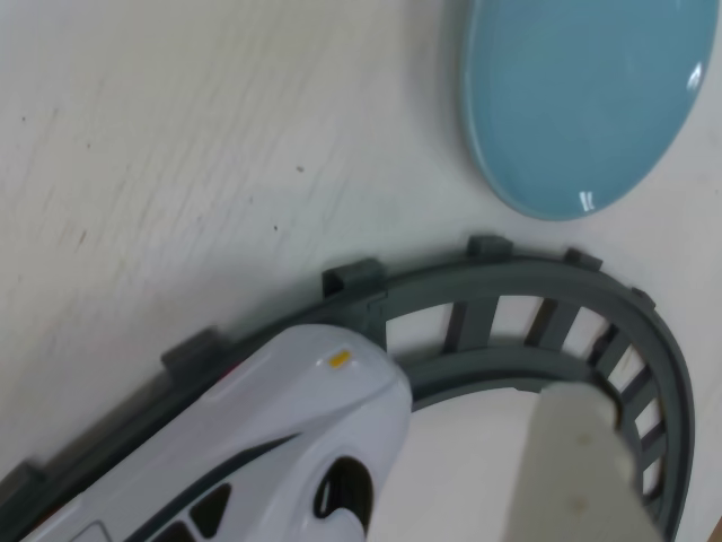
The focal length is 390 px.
Pixel column 521, row 223 and pixel column 245, row 53: which of them is farther from the lens?
a) pixel column 521, row 223 b) pixel column 245, row 53
Answer:
a
How far into the scene is pixel column 128, row 272, counting from the camera?
a) 0.04 metres b) 0.16 metres c) 0.02 metres d) 0.08 metres
Answer:
d
Camera-to-pixel column 117, row 359 range?
a) 0.04 metres b) 0.08 metres
Answer:
b
How far off is pixel column 407, row 43 from pixel column 128, row 272?
a) 0.04 metres b) 0.08 metres
Answer:
b
